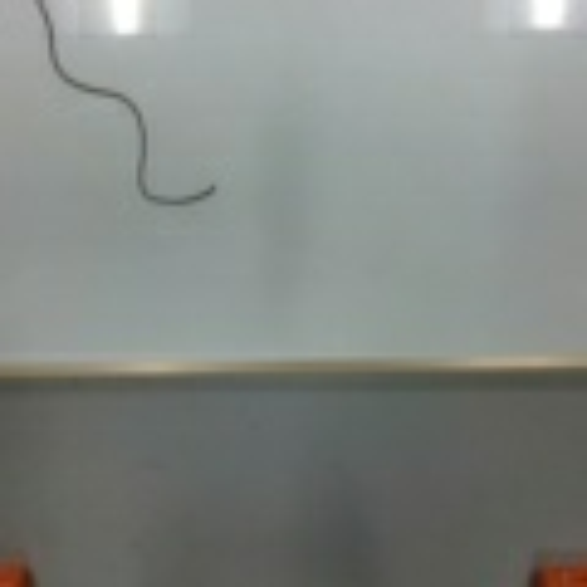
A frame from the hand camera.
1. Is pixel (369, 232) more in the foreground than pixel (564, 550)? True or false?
true
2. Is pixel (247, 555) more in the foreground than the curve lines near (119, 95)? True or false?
false
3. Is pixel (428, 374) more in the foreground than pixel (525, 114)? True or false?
false
